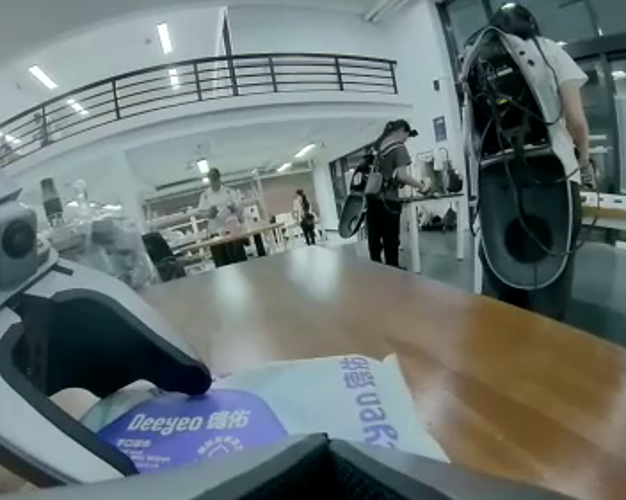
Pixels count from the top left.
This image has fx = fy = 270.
> What's the camera depth reading for the point at (449,354), in centimetres?
18.6 cm
> Farther one, the point at (139,104) or the wooden table seen at (553,388)?
the point at (139,104)
> So how far away from us is the point at (102,340) in this picture, in centimetres?
13.0 cm
